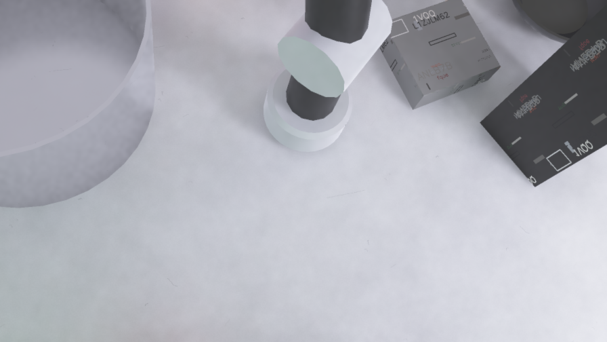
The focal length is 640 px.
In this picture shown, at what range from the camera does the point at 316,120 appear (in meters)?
0.498

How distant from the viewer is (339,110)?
0.504 metres

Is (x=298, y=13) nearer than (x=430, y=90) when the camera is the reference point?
No

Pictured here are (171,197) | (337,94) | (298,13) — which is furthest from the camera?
(298,13)

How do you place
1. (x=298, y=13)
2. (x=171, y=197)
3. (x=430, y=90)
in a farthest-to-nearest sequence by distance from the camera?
(x=298, y=13) > (x=430, y=90) > (x=171, y=197)

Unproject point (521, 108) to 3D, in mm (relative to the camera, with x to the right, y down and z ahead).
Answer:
(171, -49, 506)

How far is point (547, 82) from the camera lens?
18.38 inches

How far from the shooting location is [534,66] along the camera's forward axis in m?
0.590

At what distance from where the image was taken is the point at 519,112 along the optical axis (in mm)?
511

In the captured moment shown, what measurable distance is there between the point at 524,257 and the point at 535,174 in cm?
7.0

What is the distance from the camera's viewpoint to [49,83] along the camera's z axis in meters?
0.504

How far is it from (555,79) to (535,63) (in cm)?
14.1

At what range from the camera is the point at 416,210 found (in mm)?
525

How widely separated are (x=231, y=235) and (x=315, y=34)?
179 millimetres

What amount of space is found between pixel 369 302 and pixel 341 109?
0.151m

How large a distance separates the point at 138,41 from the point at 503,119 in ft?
1.007

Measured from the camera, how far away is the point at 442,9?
1.837ft

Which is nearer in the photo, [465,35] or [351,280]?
[351,280]

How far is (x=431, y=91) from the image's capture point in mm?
532

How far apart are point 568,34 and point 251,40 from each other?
296 mm

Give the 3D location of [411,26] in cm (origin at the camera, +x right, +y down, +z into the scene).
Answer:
(9.2, -12.3, 54.9)

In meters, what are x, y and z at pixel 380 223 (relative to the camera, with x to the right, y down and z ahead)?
(0.062, 0.042, 0.517)

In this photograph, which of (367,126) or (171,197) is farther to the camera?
(367,126)
